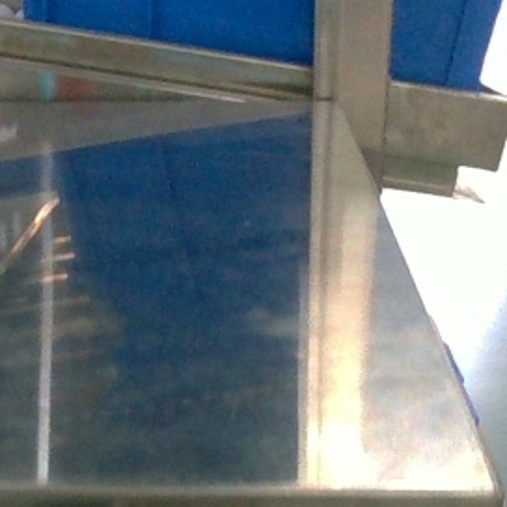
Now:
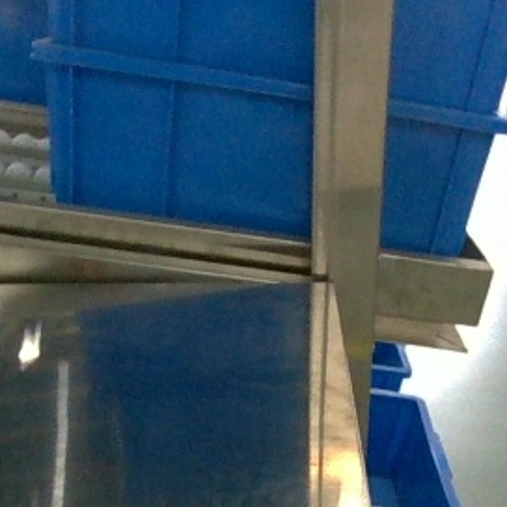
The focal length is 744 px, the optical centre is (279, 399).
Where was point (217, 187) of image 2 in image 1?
[207, 9]
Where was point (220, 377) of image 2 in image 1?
[208, 154]
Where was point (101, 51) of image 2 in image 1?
out of view
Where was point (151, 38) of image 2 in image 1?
out of view
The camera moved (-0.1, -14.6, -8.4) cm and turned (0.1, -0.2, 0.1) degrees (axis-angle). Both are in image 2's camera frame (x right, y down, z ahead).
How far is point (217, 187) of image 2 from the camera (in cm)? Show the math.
Match in image 1: (207, 9)
Lens distortion: small
Corrected for the turn = (207, 9) rotated by (-0.1, 0.2, -0.1) degrees = (209, 11)
Parallax in y = 11 - 187 = -176 px
Pixels from centre = 11 - 399 = -388 px
Depth = (focal length × move down - pixels from centre × move ahead) / parallax = (744 × (-14.6) - (-388) × (-8.4)) / (-176) = (-10862.4 - 3259.2) / (-176) = -14121.6 / (-176) = 80.2 cm
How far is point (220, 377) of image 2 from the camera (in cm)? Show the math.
Match in image 1: (208, 154)
Lens distortion: small
Corrected for the turn = (208, 154) rotated by (-0.1, 0.2, -0.1) degrees = (210, 156)
Parallax in y = 156 - 377 = -221 px
Pixels from centre = 156 - 399 = -243 px
Depth = (focal length × move down - pixels from centre × move ahead) / parallax = (744 × (-14.6) - (-243) × (-8.4)) / (-221) = (-10862.4 - 2041.2) / (-221) = -12903.6 / (-221) = 58.4 cm
